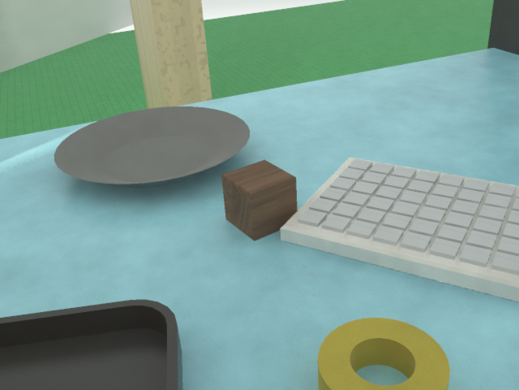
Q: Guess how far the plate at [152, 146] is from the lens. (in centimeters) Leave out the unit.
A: 57.5
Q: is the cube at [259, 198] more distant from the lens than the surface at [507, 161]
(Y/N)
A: N
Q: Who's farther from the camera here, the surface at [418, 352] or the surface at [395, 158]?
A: surface at [395, 158]
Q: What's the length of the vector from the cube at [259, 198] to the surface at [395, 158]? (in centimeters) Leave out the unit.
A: 18.1
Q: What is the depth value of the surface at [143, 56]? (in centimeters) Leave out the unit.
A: 223.0
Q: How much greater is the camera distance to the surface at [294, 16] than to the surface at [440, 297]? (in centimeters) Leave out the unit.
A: 428.6
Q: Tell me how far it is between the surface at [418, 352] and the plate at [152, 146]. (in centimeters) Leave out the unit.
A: 37.3
